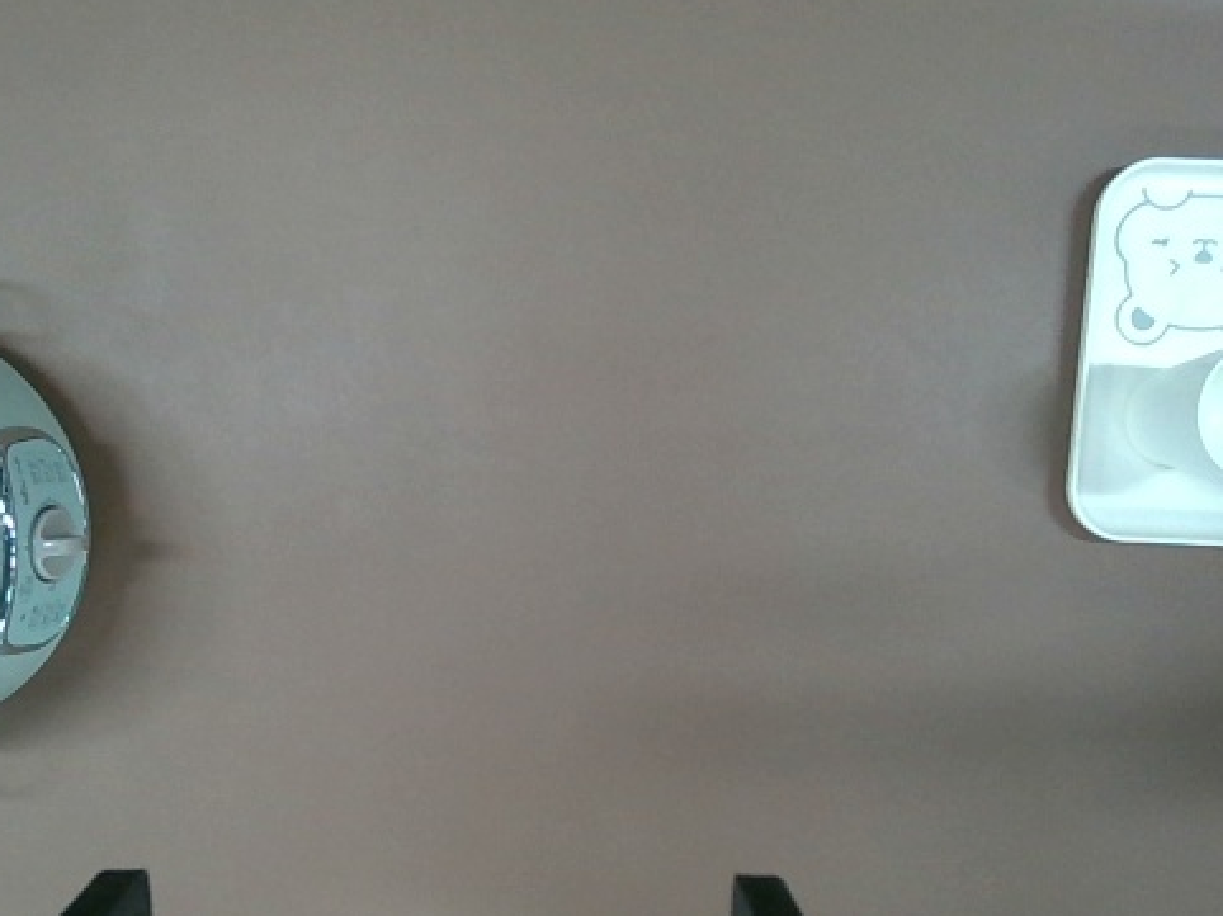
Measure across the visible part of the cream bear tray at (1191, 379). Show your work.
Actual span ≈ 22.1 cm
Edge pixels: (1187, 161), (1187, 541)
Span in pixels = 541 − 161 = 380 px
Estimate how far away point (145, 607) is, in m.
0.616
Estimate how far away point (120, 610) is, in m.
0.617
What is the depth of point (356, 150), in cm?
58.4
